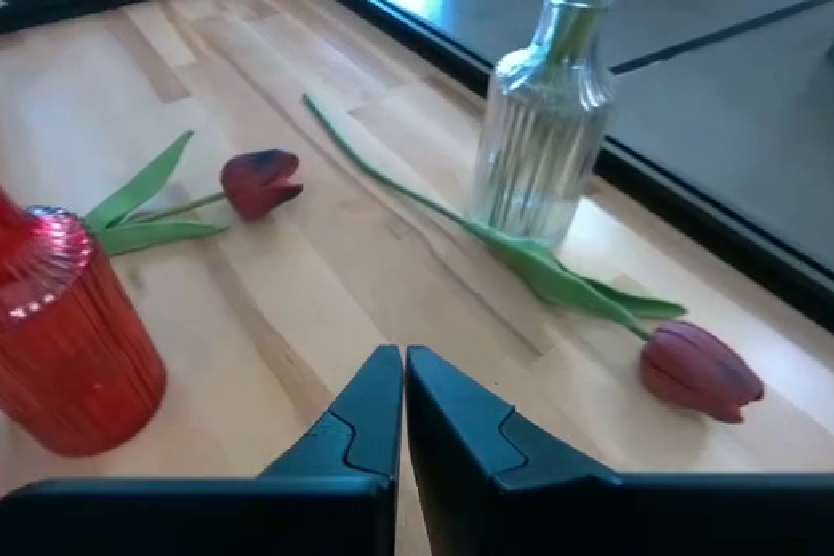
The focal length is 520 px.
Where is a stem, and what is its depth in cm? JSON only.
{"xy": [212, 199], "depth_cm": 31.1}
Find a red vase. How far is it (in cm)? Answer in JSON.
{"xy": [16, 306], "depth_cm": 15.3}
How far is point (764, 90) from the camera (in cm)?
201.5
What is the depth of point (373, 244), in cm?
29.2
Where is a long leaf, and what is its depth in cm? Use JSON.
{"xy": [148, 183], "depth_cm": 30.1}
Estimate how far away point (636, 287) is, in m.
0.270
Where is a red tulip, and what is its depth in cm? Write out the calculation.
Position in the image: (695, 374)
Edge pixels: (681, 405), (721, 344)
Apparent size = sqrt((721 - 681)^2 + (405 - 344)^2) = 73 px
Real size ≈ 3.0 cm
Distance from the camera = focal length * real size / apparent size = 520 * 3.0 / 73 = 21.4 cm
